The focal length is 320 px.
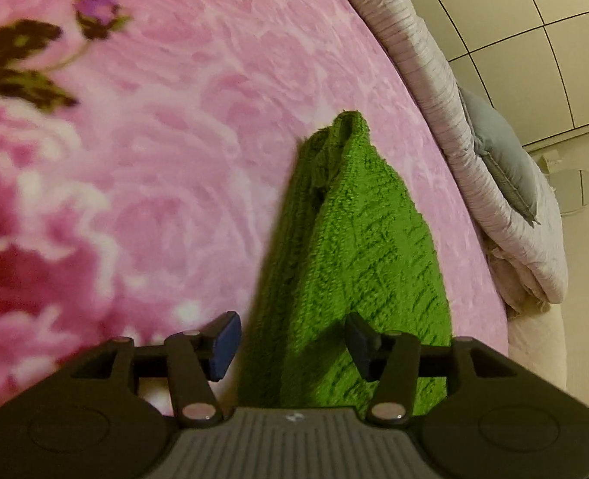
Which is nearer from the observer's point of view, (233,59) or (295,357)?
(295,357)

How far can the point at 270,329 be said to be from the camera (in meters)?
0.162

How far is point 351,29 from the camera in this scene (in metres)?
0.522

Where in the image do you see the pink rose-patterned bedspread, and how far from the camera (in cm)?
(149, 160), 14.5 cm

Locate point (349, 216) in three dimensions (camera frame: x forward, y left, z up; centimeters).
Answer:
(19.0, -3.3, 1.3)

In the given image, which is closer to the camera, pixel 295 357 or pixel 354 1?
pixel 295 357

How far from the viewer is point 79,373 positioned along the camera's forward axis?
0.065 meters

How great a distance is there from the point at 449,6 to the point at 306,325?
7.497 feet

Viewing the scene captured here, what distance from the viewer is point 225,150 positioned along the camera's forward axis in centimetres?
19.0

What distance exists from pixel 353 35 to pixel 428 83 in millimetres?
266

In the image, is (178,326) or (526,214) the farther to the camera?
(526,214)

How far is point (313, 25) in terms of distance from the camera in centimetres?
39.0

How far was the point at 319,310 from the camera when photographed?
0.153 metres

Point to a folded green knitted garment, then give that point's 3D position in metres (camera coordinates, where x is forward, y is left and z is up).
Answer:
(357,242), at (0.189, -0.037, -0.002)

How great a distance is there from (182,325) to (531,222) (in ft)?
3.834

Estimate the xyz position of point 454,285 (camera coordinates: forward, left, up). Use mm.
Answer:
(584, -322, -93)

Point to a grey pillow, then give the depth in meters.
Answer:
[504,155], 0.810 meters

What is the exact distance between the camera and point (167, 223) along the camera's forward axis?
14.5cm

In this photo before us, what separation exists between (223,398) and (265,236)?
0.100 m

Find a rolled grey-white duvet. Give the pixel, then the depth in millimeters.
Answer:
[452,108], 705 millimeters

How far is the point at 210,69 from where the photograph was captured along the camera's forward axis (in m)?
0.199
